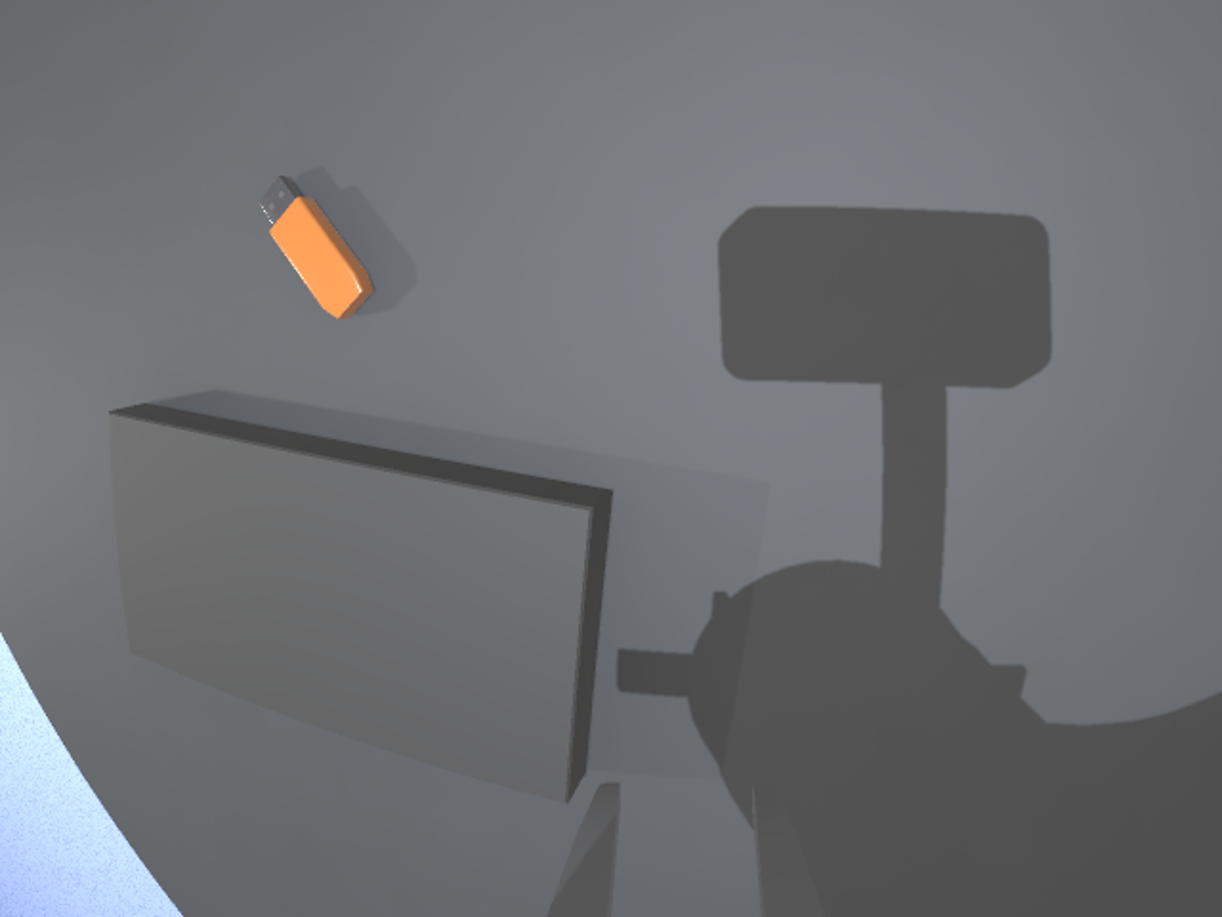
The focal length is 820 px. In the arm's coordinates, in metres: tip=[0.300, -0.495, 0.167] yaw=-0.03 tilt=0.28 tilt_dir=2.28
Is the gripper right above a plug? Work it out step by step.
Plug: at (316, 249)
Going straight down, the gripper lands at: (759, 569)
Offset right in the picture ~ -0.133 m
Offset up in the picture ~ 0.092 m
Picture right, in the arm's axes = (cos(yaw), sin(yaw)) = (cos(-0.03), sin(-0.03)) = (1.000, -0.030)
Picture up, in the arm's axes = (-sin(yaw), cos(yaw)) = (0.030, 1.000)
Move = offset right * picture right + offset up * picture up = -0.133 * (1.000, -0.030) + 0.092 * (0.030, 1.000) = (-0.130, 0.096) m
New position = tip + move = (0.300, -0.495) + (-0.130, 0.096) = (0.170, -0.399) m
Length of the move = sqrt((-0.130)**2 + 0.096**2) = 0.162 m
Lined up (within 0.02 m)? 0.162 >= 0.02, so no
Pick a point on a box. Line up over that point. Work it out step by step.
Box: at (367, 589)
Going straight down, the gripper lands at: (759, 569)
Offset right in the picture ~ -0.114 m
Offset up in the picture ~ -0.009 m
Picture right, in the arm's axes = (cos(yaw), sin(yaw)) = (cos(-0.03), sin(-0.03)) = (1.000, -0.030)
Picture up, in the arm's axes = (-sin(yaw), cos(yaw)) = (0.030, 1.000)
Move = offset right * picture right + offset up * picture up = -0.114 * (1.000, -0.030) + (-0.009) * (0.030, 1.000) = (-0.114, -0.006) m
New position = tip + move = (0.300, -0.495) + (-0.114, -0.006) = (0.186, -0.501) m
Length of the move = sqrt((-0.114)**2 + (-0.006)**2) = 0.114 m
Already lined up (within 0.02 m)? 0.114 >= 0.02, so no
